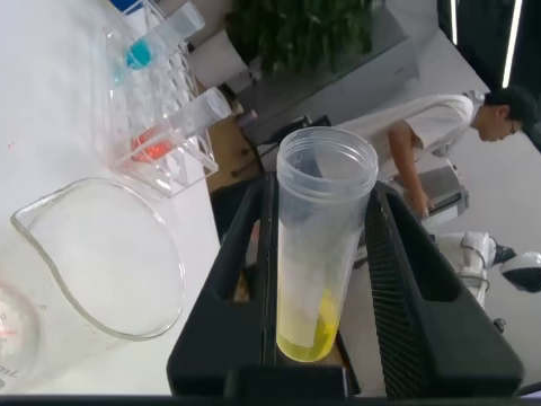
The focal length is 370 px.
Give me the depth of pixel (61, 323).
About 0.14 metres.
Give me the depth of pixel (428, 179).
About 1.88 metres.
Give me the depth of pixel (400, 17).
About 3.49 metres.
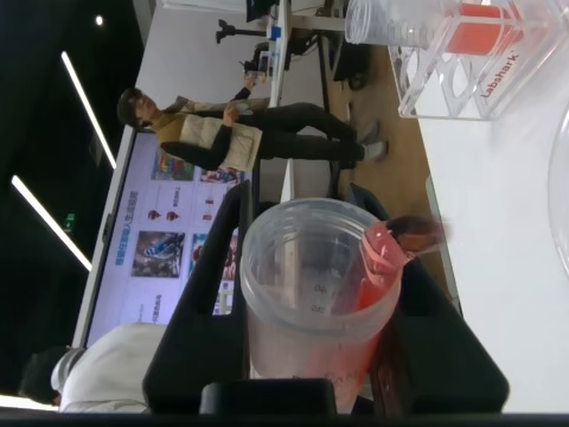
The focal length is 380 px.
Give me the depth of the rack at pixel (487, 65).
About 0.26 metres.
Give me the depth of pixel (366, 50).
About 2.90 metres.
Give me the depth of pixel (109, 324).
About 2.62 metres.
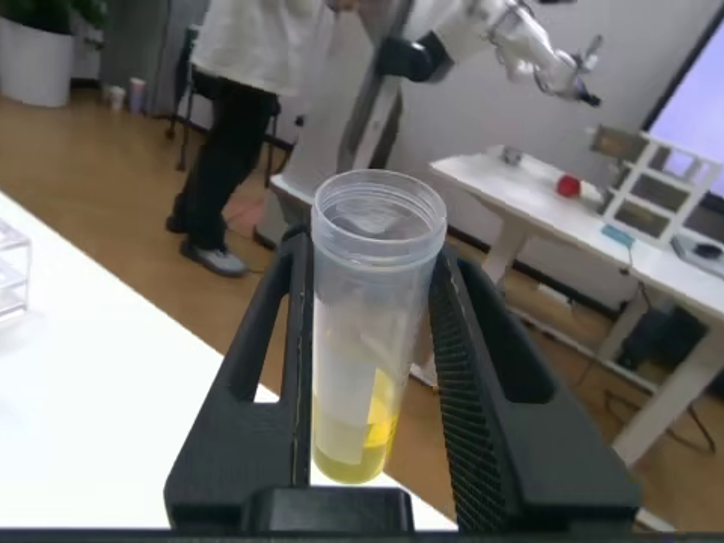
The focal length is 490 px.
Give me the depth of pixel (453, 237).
About 3.31 metres.
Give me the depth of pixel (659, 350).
About 2.57 metres.
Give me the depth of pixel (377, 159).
About 2.93 metres.
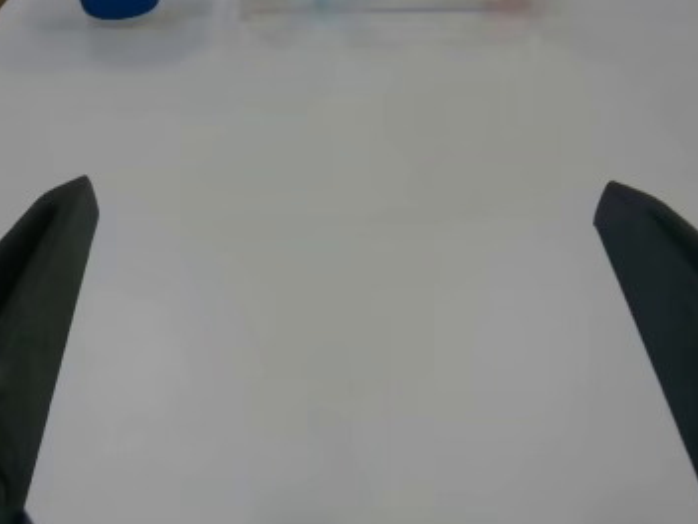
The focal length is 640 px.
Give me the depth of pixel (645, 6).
About 0.52 metres.
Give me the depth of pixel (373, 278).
About 0.30 metres.
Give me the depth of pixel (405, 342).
About 0.28 metres.
